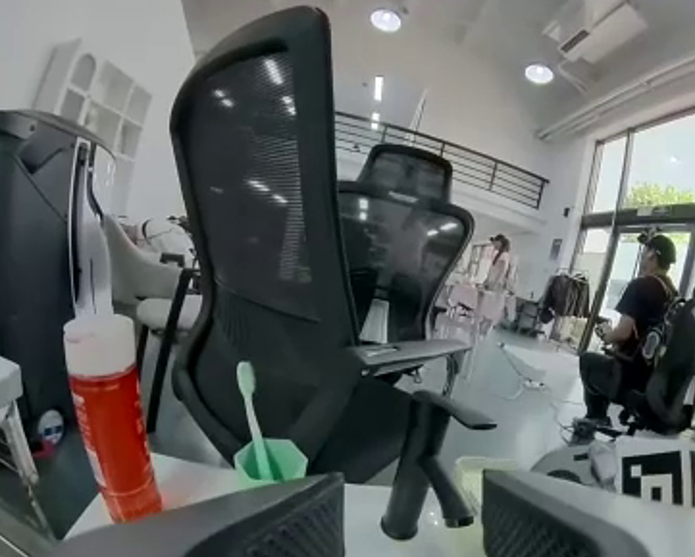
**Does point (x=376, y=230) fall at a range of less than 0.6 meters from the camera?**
Nope

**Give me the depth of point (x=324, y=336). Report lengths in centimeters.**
I'd say 35.4 centimeters.

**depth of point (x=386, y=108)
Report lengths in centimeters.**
Approximately 592.9 centimeters.

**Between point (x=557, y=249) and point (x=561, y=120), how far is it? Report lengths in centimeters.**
My estimate is 291.0 centimeters.

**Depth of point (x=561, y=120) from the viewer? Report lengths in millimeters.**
Somewhere near 5024 millimeters.

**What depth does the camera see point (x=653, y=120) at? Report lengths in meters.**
It's roughly 3.200 meters from the lens.

